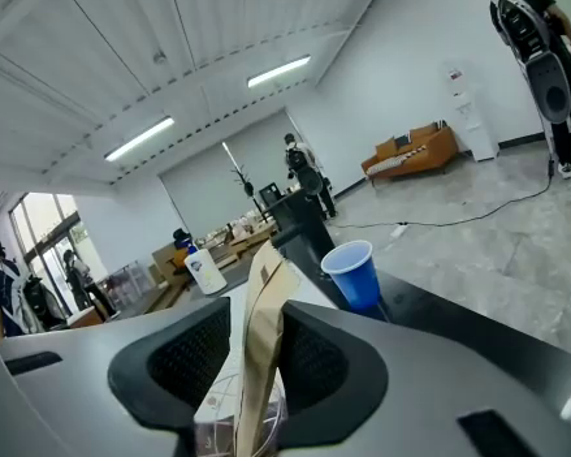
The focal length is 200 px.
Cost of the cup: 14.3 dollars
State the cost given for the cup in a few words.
14.3 dollars
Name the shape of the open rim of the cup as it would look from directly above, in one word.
Circular
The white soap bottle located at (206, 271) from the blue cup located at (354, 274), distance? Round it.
about 0.5 m
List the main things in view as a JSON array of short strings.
["gripper jaws", "tan paper-like package", "blue cup", "white bottle", "orange-brown sofa", "ceiling lights", "people", "cable on the floor"]
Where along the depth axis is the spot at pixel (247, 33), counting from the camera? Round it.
about 1.8 m
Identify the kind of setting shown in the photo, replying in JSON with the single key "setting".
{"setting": "large indoor room or workspace"}
